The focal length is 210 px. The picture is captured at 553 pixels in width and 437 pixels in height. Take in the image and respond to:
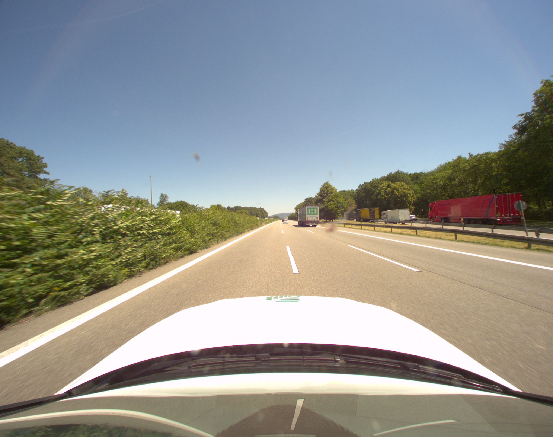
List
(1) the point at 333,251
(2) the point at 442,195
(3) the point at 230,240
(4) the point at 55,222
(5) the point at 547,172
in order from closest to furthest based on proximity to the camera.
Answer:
(4) the point at 55,222 < (1) the point at 333,251 < (3) the point at 230,240 < (5) the point at 547,172 < (2) the point at 442,195

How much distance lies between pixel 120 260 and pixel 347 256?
745 centimetres

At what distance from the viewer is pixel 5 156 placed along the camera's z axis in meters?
37.8

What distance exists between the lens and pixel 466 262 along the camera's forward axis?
22.2ft

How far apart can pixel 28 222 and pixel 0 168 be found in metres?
56.8

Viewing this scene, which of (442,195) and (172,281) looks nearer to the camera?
(172,281)

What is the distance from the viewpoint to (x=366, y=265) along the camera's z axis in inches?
261

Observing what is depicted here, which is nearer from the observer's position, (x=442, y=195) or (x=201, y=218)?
(x=201, y=218)

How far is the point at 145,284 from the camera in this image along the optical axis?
16.5 feet

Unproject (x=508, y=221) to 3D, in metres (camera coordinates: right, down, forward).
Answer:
(27.26, 0.54, 24.70)

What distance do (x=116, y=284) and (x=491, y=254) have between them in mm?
12880

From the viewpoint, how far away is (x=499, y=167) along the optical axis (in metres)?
32.7

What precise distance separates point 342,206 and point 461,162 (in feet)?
129

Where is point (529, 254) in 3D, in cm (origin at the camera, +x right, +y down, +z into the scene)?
(985, 144, 818)

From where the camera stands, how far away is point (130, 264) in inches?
217

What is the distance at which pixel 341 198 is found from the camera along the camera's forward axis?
78135 millimetres

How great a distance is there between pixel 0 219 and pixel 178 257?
505 centimetres

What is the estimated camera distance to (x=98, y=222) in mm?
5370

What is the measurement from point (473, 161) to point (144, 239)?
46.1 meters

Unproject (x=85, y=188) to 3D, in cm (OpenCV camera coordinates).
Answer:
(-621, -91, 658)

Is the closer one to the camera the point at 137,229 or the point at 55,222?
the point at 55,222

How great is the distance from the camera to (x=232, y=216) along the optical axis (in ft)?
66.6

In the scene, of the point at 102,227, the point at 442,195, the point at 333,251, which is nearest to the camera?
the point at 102,227
